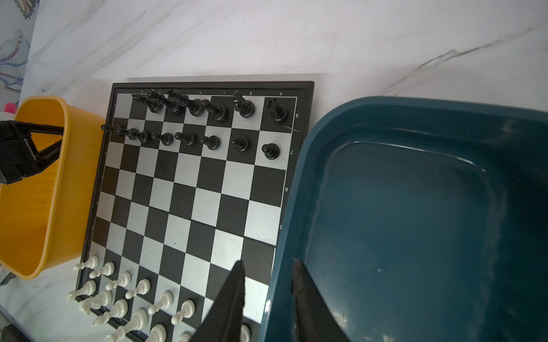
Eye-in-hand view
Would you say the white pawn at pixel (86, 290) is less than 500 millimetres from the gripper's fingertips? Answer in JSON. Answer: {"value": true}
How far are the gripper fingertips from the blue tray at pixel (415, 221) in millimetres? Answer in JSON. Answer: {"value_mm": 149}
Left or right of the gripper: the board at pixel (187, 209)? Answer in JSON. Answer: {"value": "left"}
Along the approach axis, how far is the board ahead of the jaws in millimetres? Answer in JSON. Answer: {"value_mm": 122}
